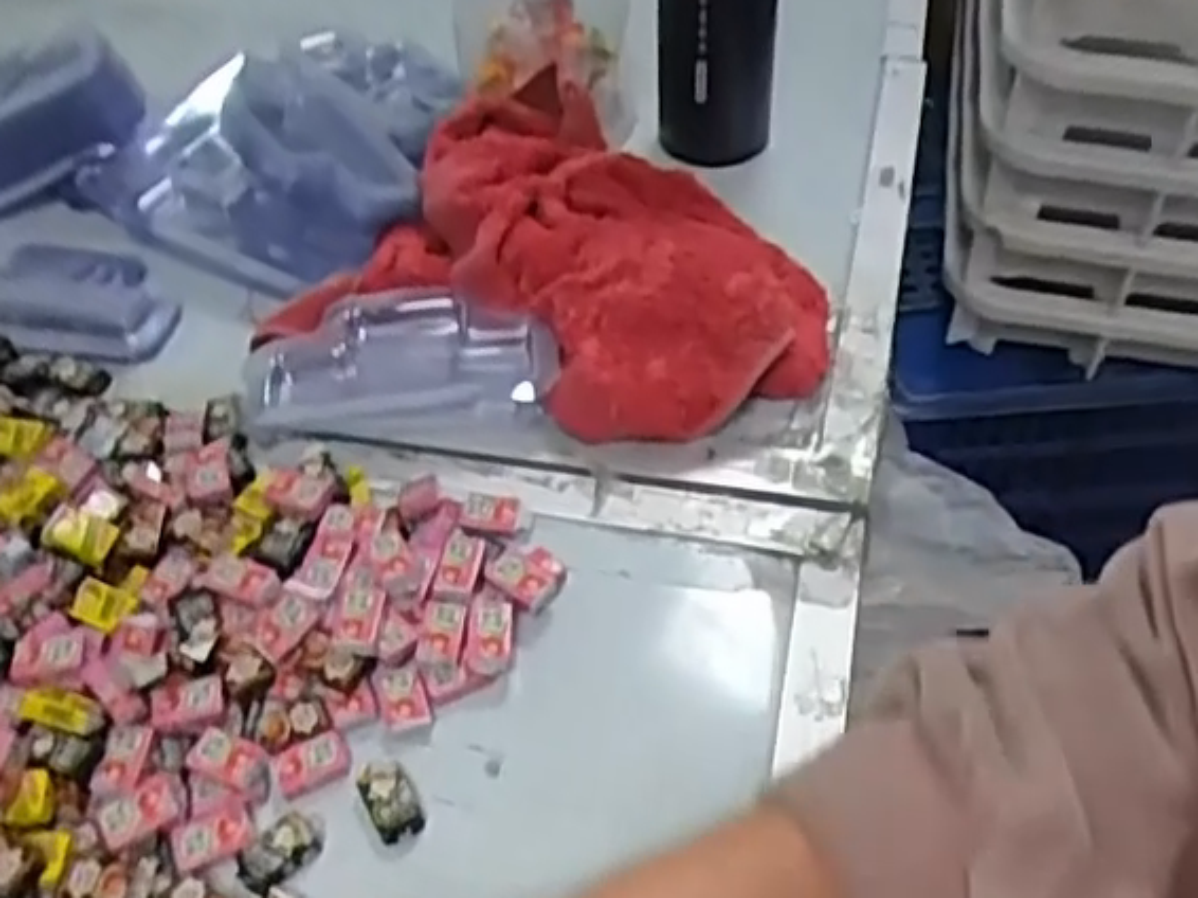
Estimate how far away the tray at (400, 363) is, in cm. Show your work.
Endpoints: (242, 378), (556, 342)
Real size ≈ 14.5 cm
Size in pixels = sqrt((556 - 242)^2 + (378 - 342)^2) = 316 px
Focal length ≈ 1220 px
Depth = focal length * real size / size in pixels = 1220 * 14.5 / 316 = 56.0 cm
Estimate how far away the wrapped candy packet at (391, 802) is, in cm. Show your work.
Endpoints: (375, 761), (407, 835)
Real size ≈ 2.9 cm
Size in pixels = sqrt((407 - 375)^2 + (835 - 761)^2) = 81 px
Depth = focal length * real size / size in pixels = 1220 * 2.9 / 81 = 43.7 cm
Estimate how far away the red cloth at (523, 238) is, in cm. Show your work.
Endpoints: (454, 111), (804, 397)
Real size ≈ 21.7 cm
Size in pixels = sqrt((804 - 454)^2 + (397 - 111)^2) = 452 px
Depth = focal length * real size / size in pixels = 1220 * 21.7 / 452 = 58.6 cm
